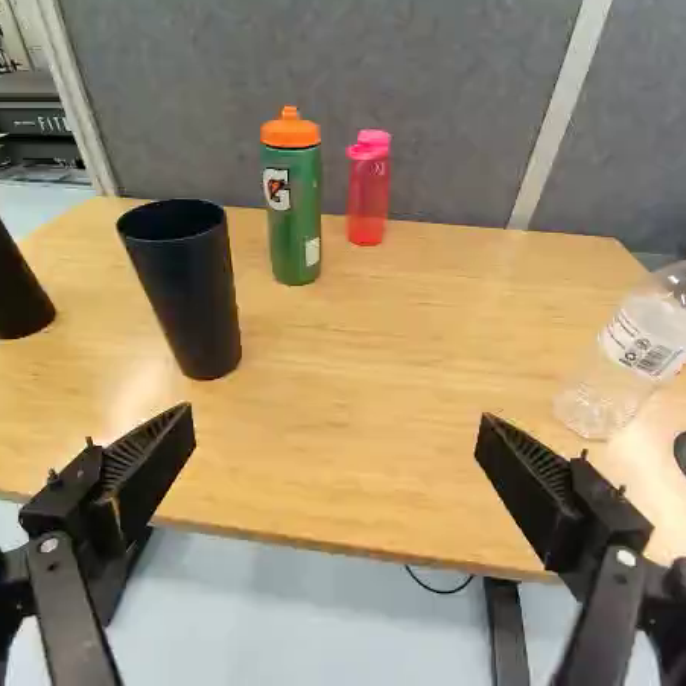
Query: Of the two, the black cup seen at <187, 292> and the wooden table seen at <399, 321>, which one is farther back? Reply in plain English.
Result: My answer is the wooden table.
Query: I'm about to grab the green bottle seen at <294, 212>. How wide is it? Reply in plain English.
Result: Probably around 70 millimeters.
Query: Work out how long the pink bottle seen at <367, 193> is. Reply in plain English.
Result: Looks like 177 millimeters.
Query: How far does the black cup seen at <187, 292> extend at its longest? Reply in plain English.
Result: 181 millimeters, roughly.
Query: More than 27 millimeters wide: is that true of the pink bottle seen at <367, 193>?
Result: Yep
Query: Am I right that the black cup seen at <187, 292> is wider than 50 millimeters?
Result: Yep
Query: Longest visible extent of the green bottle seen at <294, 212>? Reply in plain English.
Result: 225 millimeters end to end.
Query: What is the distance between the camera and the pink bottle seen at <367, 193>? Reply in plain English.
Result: 579 millimeters from the camera.
